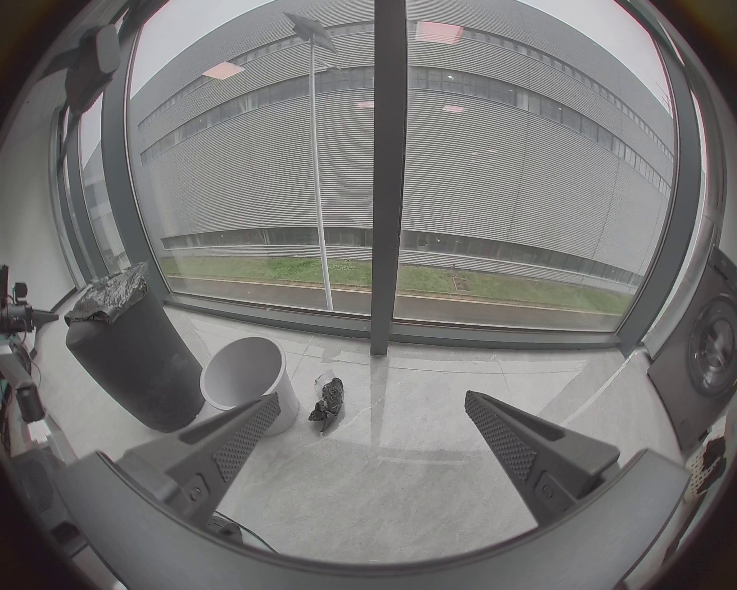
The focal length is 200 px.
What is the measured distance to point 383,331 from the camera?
66.4 cm

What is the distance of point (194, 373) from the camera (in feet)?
1.628

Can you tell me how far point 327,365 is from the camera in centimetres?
70.2

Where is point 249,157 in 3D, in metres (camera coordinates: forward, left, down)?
(0.562, 0.432, -0.504)

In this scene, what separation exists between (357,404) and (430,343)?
14.71 inches

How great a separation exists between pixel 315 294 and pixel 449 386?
2.122 ft

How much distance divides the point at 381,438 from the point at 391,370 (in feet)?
0.786

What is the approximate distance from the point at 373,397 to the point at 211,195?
1023mm

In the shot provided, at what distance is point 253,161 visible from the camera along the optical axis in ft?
1.873

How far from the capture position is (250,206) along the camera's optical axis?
67.2 cm

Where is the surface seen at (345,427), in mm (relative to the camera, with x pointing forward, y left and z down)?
(523, 68, 385)

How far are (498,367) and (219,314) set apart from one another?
1.334 meters

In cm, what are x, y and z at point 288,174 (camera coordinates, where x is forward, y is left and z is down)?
(59.1, 27.5, -41.9)

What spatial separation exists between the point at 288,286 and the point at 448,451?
33.83 inches

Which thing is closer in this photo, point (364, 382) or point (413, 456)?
point (413, 456)

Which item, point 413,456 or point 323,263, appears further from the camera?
point 323,263

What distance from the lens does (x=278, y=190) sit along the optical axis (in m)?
0.626

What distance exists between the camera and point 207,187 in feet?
2.074

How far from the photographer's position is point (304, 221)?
0.681 meters

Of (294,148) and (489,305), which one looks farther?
(489,305)

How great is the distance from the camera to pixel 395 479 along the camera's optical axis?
399 mm
